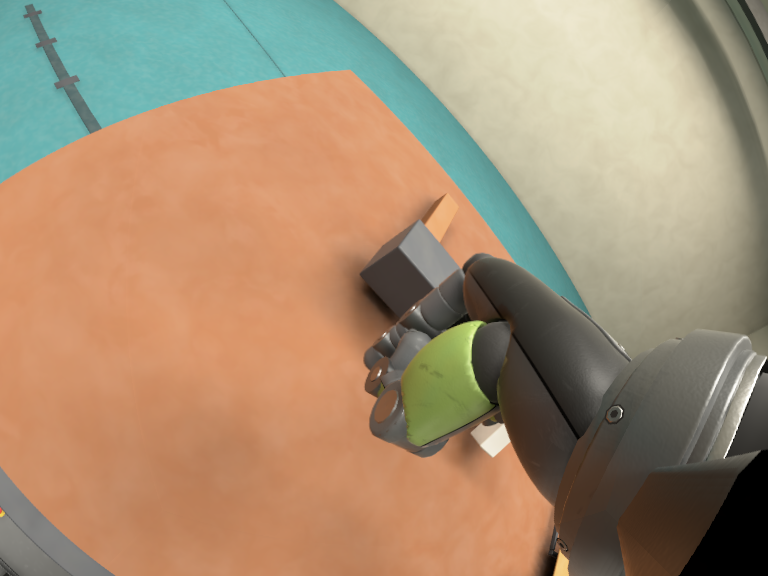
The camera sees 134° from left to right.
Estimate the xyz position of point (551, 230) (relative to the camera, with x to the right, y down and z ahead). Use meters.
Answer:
(2.363, -0.811, 4.175)

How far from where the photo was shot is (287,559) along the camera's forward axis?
16.7 centimetres

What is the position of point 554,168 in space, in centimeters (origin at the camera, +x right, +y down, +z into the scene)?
(220.6, -154.6, 366.5)

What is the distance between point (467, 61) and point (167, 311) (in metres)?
4.36

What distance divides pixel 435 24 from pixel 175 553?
4.63 meters

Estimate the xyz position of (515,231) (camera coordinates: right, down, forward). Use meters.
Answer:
(1.464, -0.629, 3.422)

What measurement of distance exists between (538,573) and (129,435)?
537mm

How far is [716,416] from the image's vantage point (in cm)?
2.8

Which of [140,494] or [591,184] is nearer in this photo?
[140,494]

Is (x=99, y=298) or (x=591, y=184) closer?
(x=99, y=298)

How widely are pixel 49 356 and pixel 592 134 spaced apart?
179.58 inches

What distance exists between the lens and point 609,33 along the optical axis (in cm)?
232.4

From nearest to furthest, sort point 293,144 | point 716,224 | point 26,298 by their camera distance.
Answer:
point 26,298 < point 293,144 < point 716,224

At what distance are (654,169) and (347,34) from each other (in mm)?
4089

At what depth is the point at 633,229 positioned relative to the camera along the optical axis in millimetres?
3577

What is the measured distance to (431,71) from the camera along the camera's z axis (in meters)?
3.55

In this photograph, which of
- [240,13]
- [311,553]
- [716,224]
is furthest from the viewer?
[716,224]

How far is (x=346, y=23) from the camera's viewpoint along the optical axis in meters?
3.08

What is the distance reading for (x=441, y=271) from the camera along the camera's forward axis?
11.27 inches

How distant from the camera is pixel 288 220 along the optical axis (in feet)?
0.96

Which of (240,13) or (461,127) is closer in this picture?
(240,13)

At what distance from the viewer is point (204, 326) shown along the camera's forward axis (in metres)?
0.21

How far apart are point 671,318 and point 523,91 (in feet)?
13.93
